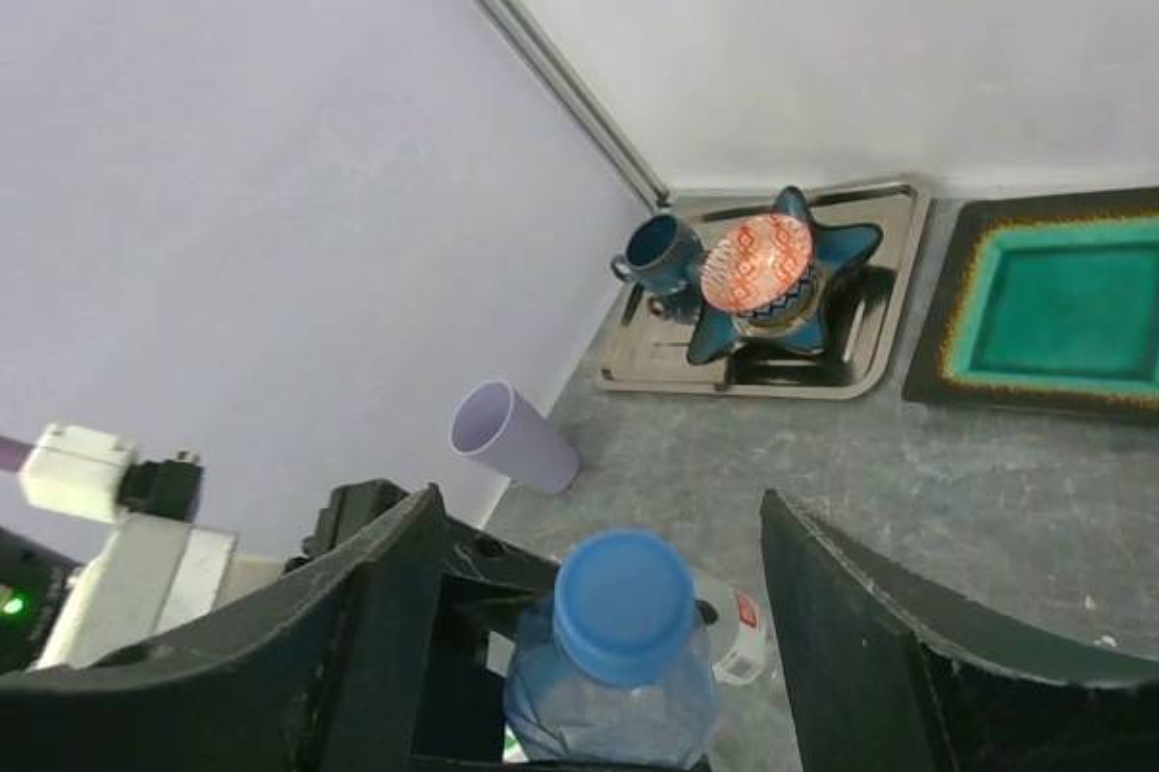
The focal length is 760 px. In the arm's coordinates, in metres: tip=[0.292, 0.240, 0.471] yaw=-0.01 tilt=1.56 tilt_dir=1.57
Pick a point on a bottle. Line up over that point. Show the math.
Bottle: pixel (609, 680)
Spot straight below the gripper: (687, 570)
Error right in the picture ≈ -0.028 m
Error up in the picture ≈ -0.016 m
Picture right, in the arm's axes = (cos(yaw), sin(yaw)) = (cos(-0.01), sin(-0.01)) = (1.000, -0.010)
Picture up, in the arm's axes = (-sin(yaw), cos(yaw)) = (0.010, 1.000)
Move = error right × picture right + error up × picture up = -0.028 × (1.000, -0.010) + (-0.016) × (0.010, 1.000) = (-0.028, -0.016) m
Goal = tip + move = (0.292, 0.240) + (-0.028, -0.016) = (0.264, 0.224) m
Length of the move = √((-0.028)² + (-0.016)²) = 0.032 m
Lined up before the move (within 0.02 m)? 0.032 ≥ 0.02, so no
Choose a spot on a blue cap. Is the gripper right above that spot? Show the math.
Blue cap: pixel (626, 603)
Spot straight below the gripper: (687, 570)
Error right in the picture ≈ -0.013 m
Error up in the picture ≈ -0.006 m
Picture right, in the arm's axes = (cos(yaw), sin(yaw)) = (cos(-0.01), sin(-0.01)) = (1.000, -0.010)
Picture up, in the arm's axes = (-sin(yaw), cos(yaw)) = (0.010, 1.000)
Move = error right × picture right + error up × picture up = -0.013 × (1.000, -0.010) + (-0.006) × (0.010, 1.000) = (-0.013, -0.006) m
Goal = tip + move = (0.292, 0.240) + (-0.013, -0.006) = (0.279, 0.234) m
Length of the move = √((-0.013)² + (-0.006)²) = 0.014 m
Lined up (within 0.02 m)? 0.014 < 0.02, so yes
